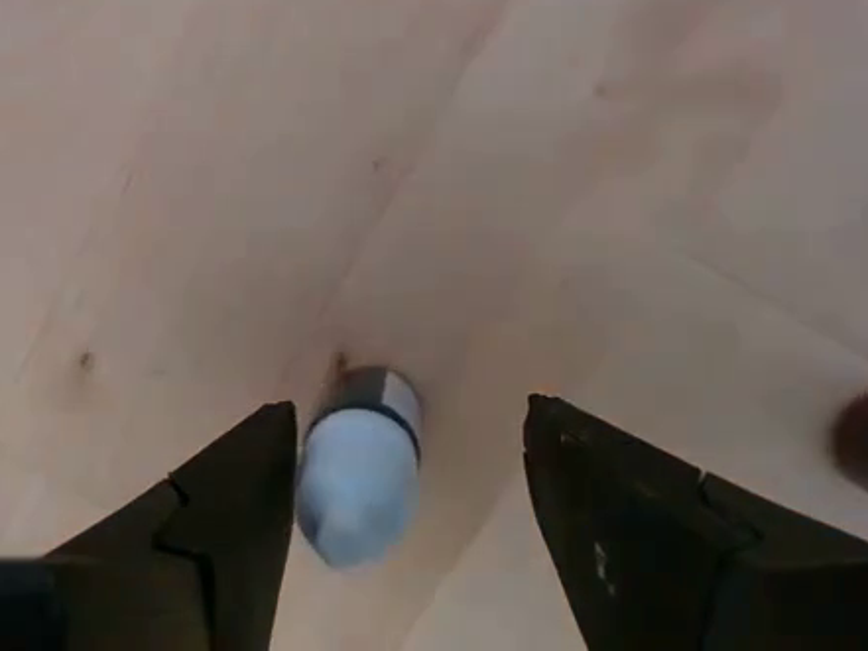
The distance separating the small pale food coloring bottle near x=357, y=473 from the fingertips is 2.4 cm.
